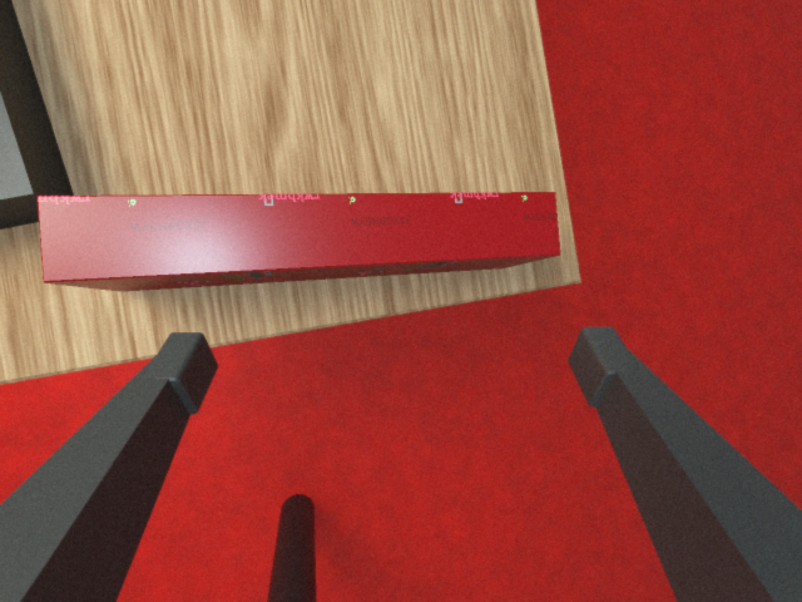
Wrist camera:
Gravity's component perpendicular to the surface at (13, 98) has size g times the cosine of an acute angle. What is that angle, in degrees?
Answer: 90
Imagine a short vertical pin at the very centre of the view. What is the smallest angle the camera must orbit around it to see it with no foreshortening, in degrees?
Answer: 76
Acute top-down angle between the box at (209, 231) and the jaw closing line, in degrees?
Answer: 4
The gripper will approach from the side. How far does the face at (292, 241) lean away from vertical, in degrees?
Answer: 90
